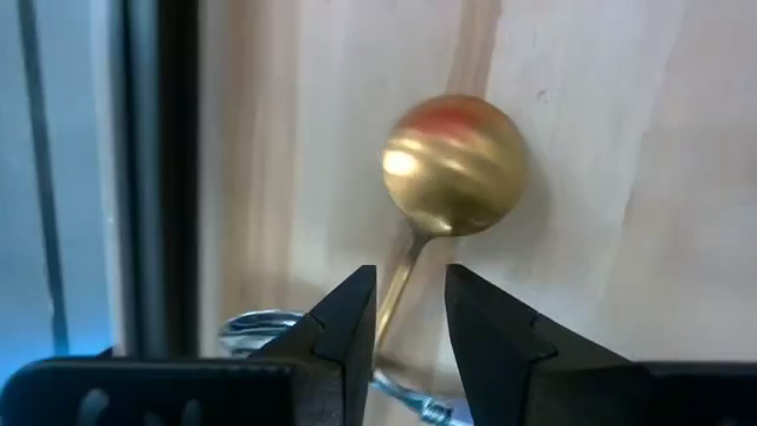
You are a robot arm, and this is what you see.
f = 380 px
### how far should the hand go to the side and up or down to be in front of the gold spoon at (x=455, y=166)
I need it in metres. Digits only. Use signs: + is right and down.
[0.009, -0.034]

